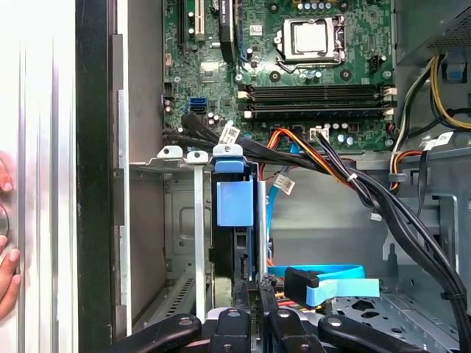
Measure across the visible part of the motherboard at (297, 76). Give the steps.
Real size ~ 24.4 cm
Edges: (164, 76), (393, 76)
Size in the image = 393 - 164 = 229 px
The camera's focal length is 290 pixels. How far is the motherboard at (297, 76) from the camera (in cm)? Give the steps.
Distance from the camera = focal length * real size / size in the image = 290 * 24.4 / 229 = 30.9 cm
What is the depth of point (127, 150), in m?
0.163
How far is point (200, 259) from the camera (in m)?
0.174
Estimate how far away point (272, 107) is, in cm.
29.6
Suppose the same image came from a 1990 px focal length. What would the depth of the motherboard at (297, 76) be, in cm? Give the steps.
Distance from the camera = focal length * real size / size in the image = 1990 * 24.4 / 229 = 212.0 cm
